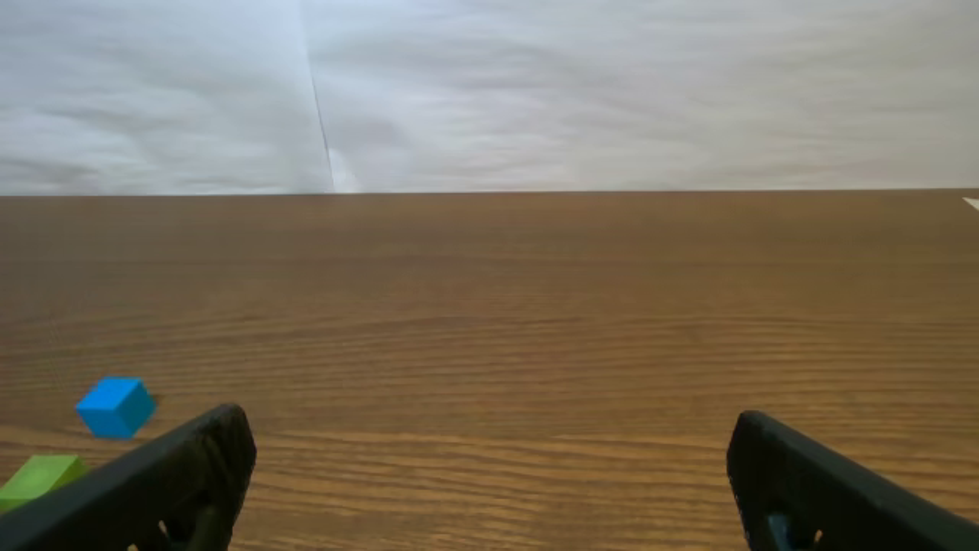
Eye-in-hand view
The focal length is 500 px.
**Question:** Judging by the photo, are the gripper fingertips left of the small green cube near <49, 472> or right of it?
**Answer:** Right.

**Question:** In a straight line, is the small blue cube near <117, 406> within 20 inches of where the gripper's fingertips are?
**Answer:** Yes.

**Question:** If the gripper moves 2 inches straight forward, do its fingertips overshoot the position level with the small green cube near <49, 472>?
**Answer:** No.

